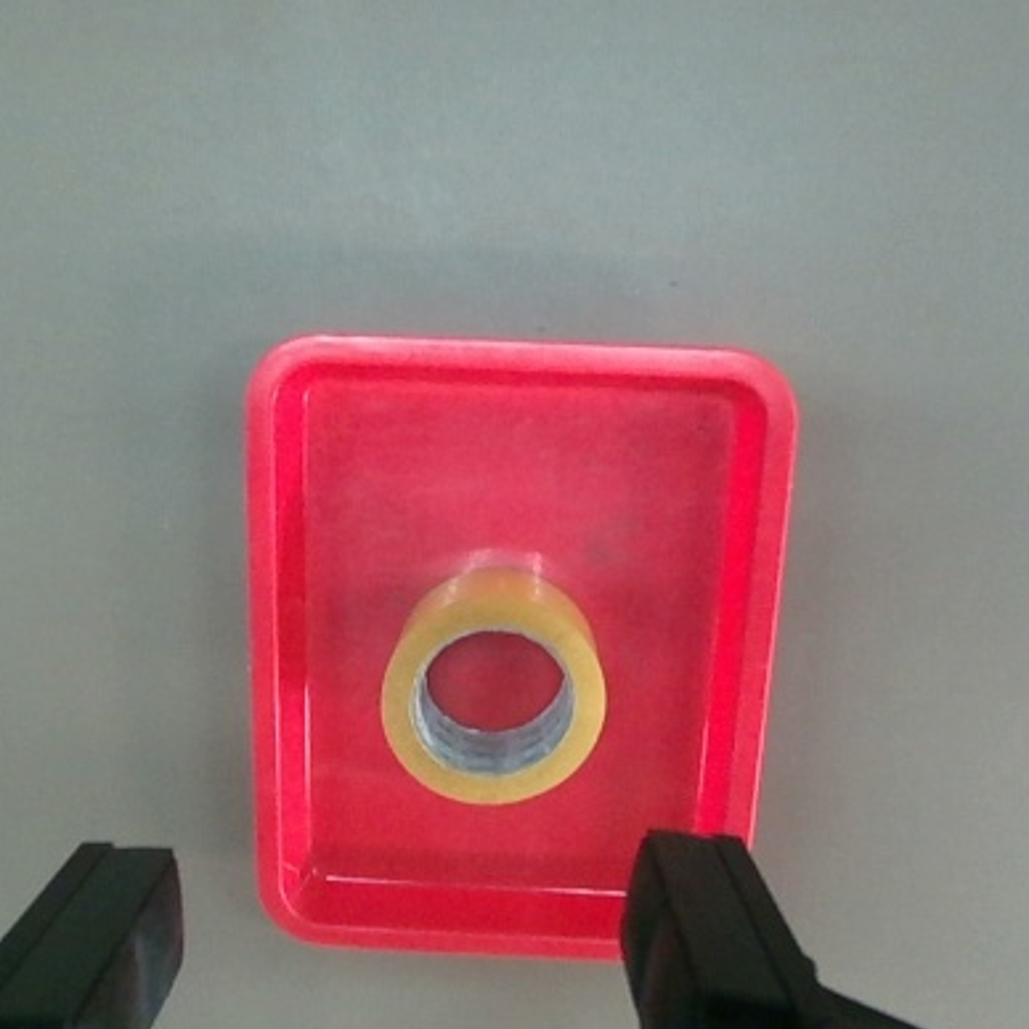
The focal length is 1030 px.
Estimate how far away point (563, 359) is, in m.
0.495
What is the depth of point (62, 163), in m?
0.505
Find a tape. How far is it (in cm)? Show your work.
Position in the image: (478, 767)
Opposite edges: (494, 568), (494, 802)
Apparent size = 802 - 568 = 234 px
Actual size ≈ 11.9 cm
Depth = focal length × actual size / apparent size = 1030 × 11.9 / 234 = 52.4 cm
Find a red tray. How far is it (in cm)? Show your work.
Position in the image: (613, 470)
Opposite edges: (502, 953), (524, 346)
Apparent size = √((524 - 502)² + (953 - 346)²) = 607 px
Actual size ≈ 33.0 cm
Depth = focal length × actual size / apparent size = 1030 × 33.0 / 607 = 56.0 cm
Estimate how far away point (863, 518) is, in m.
0.528
